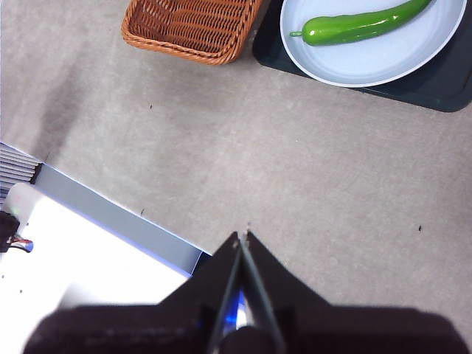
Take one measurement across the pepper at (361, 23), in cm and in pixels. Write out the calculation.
Actual size ~ 2.6 cm
Endpoints: (360, 14), (364, 38)
Apparent size = sqrt((364 - 360)**2 + (38 - 14)**2) = 24 px
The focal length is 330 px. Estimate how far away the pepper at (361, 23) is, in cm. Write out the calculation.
Distance = focal length * actual size / apparent size = 330 * 2.6 / 24 = 35.8 cm
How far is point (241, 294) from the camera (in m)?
0.118
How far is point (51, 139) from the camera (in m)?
0.558
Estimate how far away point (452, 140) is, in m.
0.346
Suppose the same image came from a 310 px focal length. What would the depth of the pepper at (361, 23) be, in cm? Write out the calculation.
Distance = focal length * actual size / apparent size = 310 * 2.6 / 24 = 33.6 cm
